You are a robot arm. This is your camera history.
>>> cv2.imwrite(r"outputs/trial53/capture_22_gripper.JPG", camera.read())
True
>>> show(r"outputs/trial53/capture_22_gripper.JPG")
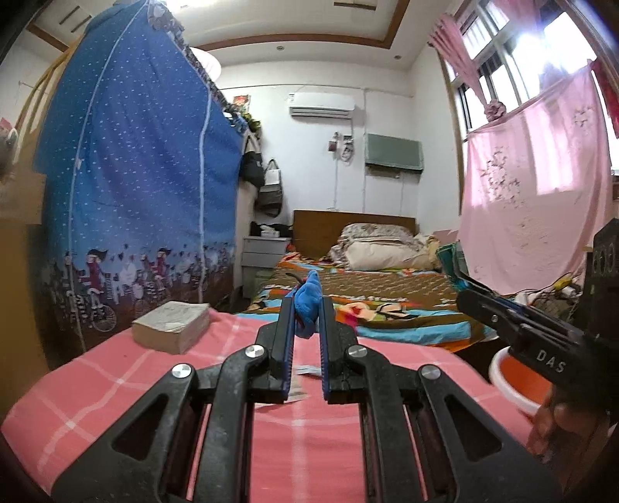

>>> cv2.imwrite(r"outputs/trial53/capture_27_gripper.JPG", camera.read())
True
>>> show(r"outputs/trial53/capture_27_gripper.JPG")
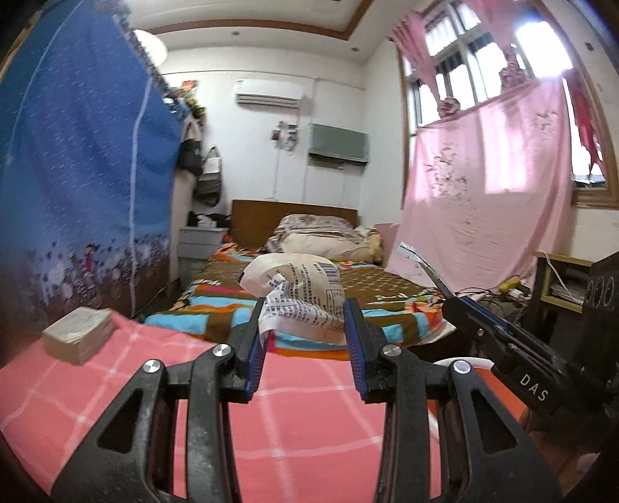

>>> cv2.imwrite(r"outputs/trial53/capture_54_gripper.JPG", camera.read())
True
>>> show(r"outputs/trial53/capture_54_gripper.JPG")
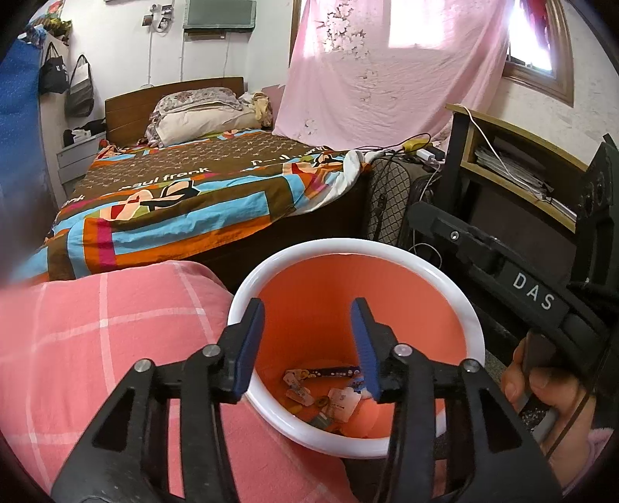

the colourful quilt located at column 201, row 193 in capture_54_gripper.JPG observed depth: 52cm
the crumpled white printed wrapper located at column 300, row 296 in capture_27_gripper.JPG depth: 11cm
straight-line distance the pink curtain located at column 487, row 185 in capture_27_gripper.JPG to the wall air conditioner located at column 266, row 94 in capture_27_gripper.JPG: 232cm
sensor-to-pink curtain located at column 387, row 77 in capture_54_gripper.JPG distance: 84cm
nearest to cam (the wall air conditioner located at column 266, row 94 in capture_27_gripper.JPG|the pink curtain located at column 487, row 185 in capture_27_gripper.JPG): the pink curtain
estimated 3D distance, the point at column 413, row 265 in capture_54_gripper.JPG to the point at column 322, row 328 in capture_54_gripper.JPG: 19cm
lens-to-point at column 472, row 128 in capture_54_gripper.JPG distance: 40cm
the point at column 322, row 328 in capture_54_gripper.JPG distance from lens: 39cm
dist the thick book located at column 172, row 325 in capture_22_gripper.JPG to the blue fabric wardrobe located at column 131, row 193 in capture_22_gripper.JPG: 60cm
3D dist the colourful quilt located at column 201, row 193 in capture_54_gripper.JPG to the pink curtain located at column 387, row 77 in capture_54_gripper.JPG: 96cm
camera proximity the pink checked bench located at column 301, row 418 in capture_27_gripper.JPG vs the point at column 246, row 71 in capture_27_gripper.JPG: the pink checked bench located at column 301, row 418 in capture_27_gripper.JPG
